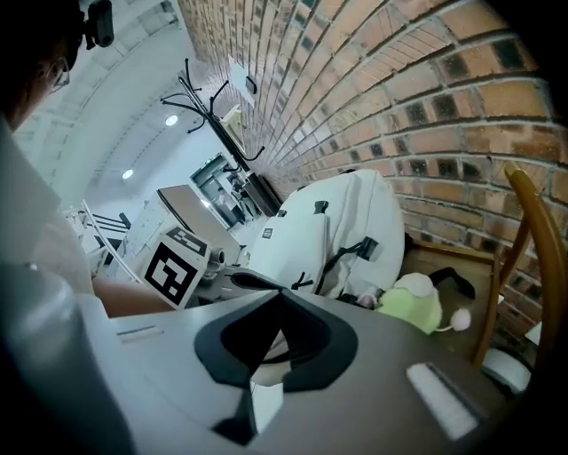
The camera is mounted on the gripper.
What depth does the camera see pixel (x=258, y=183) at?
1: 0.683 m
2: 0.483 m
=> 1
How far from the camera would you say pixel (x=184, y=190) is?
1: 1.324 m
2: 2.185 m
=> 2
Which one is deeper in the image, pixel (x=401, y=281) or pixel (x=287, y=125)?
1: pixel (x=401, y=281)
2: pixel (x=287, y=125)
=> 2
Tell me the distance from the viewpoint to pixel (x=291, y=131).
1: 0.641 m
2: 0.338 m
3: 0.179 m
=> 1
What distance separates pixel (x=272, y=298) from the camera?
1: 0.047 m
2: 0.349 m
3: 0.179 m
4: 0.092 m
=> 4
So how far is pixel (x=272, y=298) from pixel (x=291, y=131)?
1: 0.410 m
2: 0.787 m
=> 2
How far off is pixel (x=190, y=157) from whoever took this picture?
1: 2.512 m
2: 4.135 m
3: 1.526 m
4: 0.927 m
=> 2
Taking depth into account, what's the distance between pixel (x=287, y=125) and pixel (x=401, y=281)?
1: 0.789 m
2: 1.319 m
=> 1
